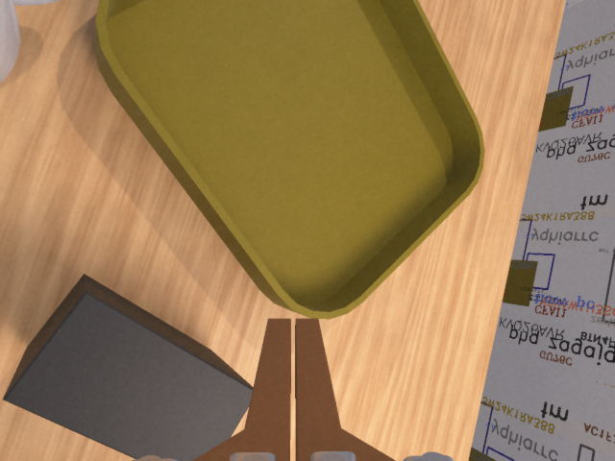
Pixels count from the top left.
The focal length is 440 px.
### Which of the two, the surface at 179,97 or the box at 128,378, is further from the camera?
The surface at 179,97.

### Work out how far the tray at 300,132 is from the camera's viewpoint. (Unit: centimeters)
31.1 cm.

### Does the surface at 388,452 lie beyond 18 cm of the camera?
Yes.

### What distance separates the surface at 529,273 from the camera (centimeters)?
62.0 cm.

